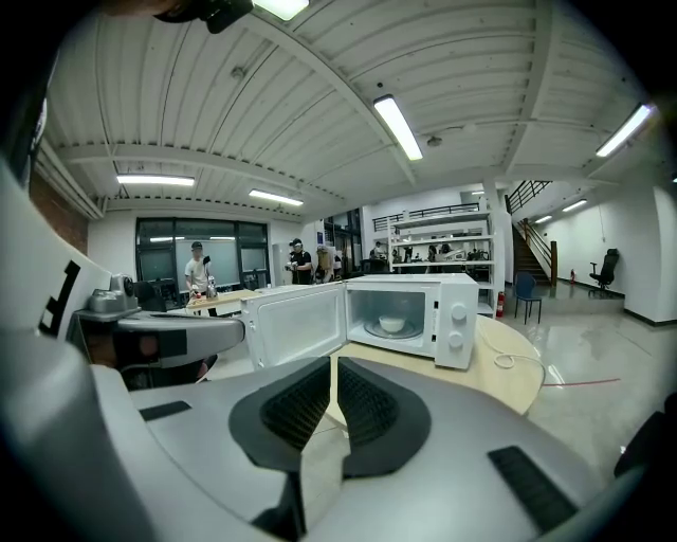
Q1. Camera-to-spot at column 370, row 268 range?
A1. 160 centimetres

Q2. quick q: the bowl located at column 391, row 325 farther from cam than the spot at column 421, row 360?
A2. Yes

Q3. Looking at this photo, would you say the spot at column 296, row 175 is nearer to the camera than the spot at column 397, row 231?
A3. Yes

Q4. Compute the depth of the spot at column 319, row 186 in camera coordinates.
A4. 337 centimetres

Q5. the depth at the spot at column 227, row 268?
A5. 392 centimetres

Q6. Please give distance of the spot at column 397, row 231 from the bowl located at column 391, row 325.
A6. 326 centimetres

